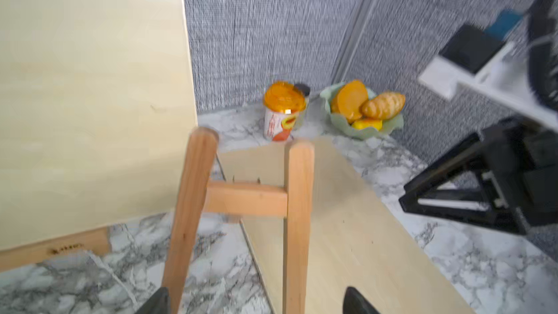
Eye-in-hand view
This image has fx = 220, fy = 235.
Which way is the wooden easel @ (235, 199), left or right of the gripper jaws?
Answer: Left.
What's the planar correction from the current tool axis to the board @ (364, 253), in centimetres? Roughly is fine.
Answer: Right by 19 cm, then down by 20 cm.
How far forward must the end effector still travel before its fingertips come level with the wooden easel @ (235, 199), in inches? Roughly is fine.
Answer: ~3 in.
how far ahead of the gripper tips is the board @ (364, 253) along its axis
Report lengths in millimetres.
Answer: ~218 mm.
